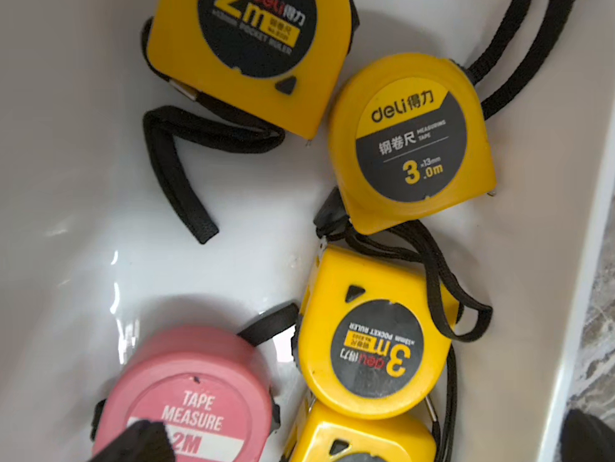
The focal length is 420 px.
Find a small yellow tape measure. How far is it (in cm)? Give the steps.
Pixel: (408, 143)
Endpoints: (381, 59), (431, 214)
Apparent size = √((431 - 381)² + (214 - 59)²) = 163 px
Physical size ≈ 5.3 cm
Depth = focal length × physical size / apparent size = 420 × 5.3 / 163 = 13.7 cm
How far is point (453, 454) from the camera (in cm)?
17.2
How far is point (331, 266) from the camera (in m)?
0.15
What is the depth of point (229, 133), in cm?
15.3
